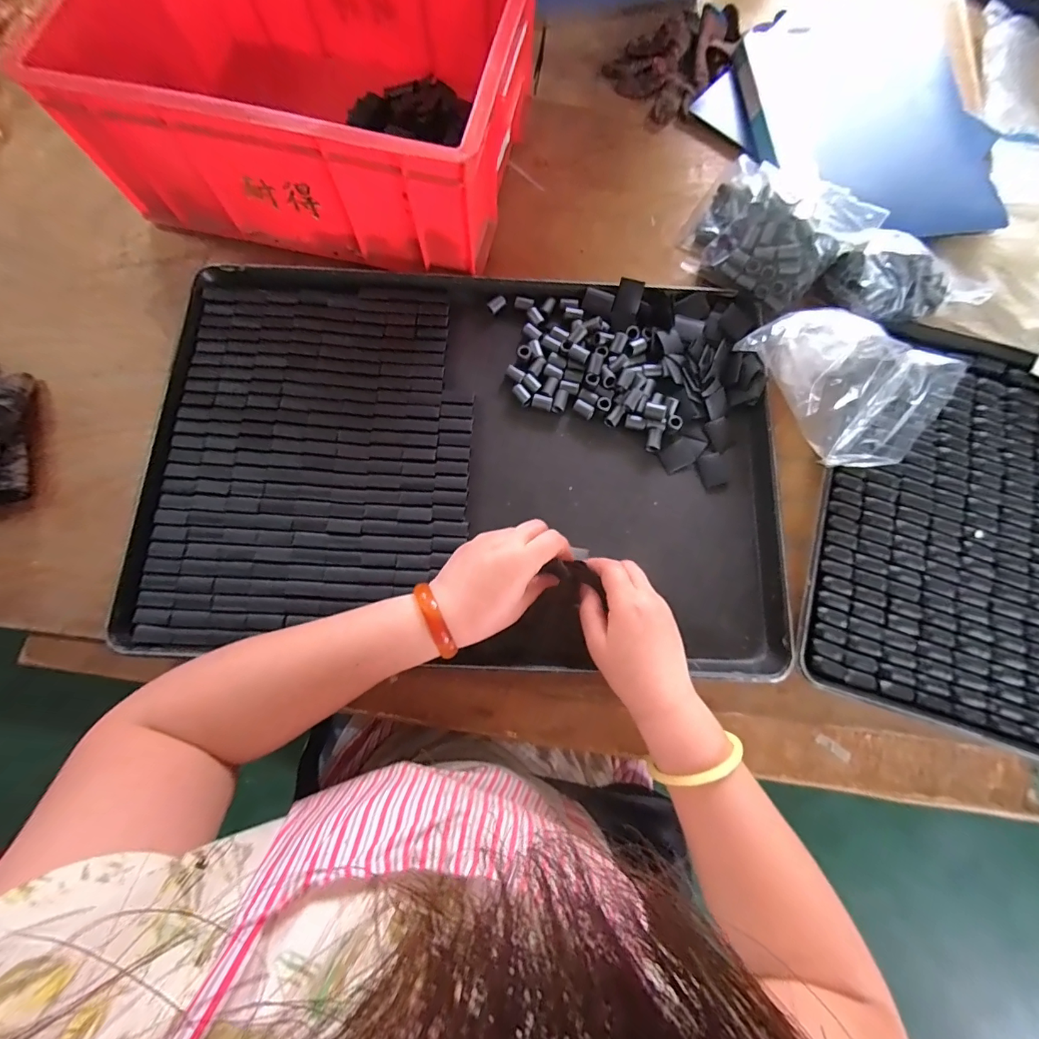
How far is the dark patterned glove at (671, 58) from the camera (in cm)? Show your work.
Edge pixels: (628, 98), (734, 5)
Actual size ≈ 18.2 cm
Size in the image = sqrt((734 - 628)^2 + (98 - 5)^2) = 141 px
Focal length ≈ 460 px
Depth = focal length * actual size / size in the image = 460 * 18.2 / 141 = 59.4 cm
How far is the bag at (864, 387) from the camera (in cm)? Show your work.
Edge pixels: (765, 367), (967, 367)
Actual size ≈ 19.1 cm
Size in the image = 967 - 765 = 202 px
Depth = focal length * actual size / size in the image = 460 * 19.1 / 202 = 43.5 cm
